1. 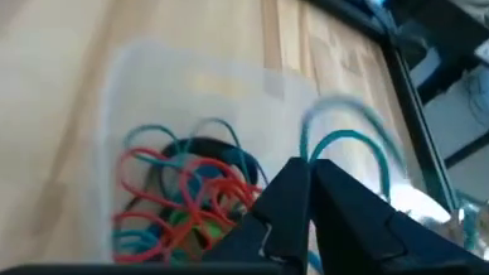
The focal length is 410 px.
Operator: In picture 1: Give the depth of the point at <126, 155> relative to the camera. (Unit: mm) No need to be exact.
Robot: 259
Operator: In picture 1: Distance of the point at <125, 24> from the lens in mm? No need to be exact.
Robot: 329
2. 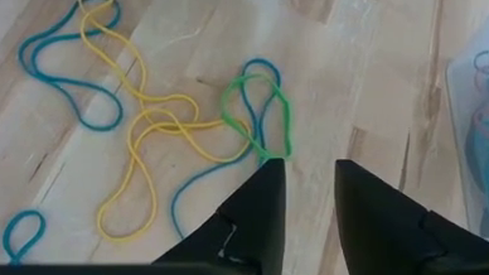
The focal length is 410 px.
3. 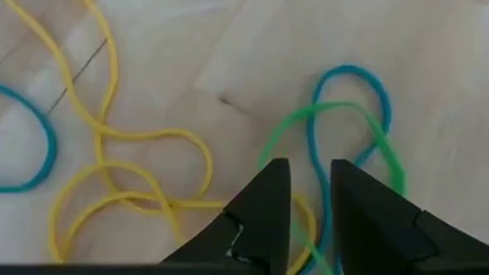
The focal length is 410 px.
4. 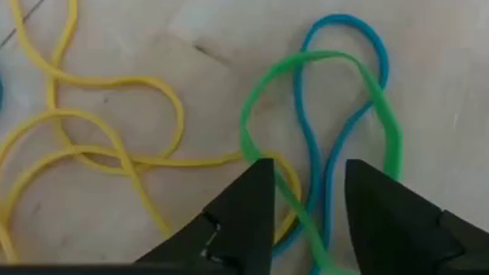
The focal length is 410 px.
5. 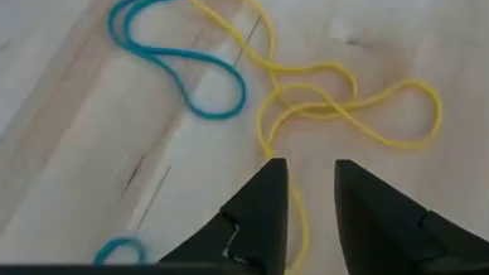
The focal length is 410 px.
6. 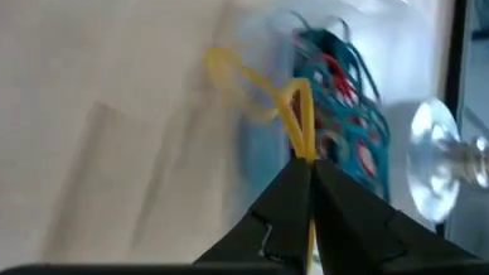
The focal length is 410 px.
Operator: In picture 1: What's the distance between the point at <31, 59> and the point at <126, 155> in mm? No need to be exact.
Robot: 87
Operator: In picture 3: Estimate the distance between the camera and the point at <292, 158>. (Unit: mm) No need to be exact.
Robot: 141
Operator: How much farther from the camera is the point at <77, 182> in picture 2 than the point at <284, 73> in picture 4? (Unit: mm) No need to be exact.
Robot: 134
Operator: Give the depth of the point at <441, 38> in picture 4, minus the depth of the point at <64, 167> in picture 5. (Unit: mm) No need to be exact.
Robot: -44
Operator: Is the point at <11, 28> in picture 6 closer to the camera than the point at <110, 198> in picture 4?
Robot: no
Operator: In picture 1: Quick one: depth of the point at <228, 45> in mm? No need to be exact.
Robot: 388
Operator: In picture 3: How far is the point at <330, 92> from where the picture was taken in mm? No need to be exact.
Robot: 147
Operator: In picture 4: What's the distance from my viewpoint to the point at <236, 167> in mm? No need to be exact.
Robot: 120
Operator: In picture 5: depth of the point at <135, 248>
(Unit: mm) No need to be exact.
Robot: 163
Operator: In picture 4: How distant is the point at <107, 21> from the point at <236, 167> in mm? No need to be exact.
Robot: 58
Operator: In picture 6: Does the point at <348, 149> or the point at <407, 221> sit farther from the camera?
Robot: point at <348, 149>
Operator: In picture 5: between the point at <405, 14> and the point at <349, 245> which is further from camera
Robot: point at <405, 14>
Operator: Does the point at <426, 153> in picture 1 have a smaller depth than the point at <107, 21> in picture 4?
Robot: no
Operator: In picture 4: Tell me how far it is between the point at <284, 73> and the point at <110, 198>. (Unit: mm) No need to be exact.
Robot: 62
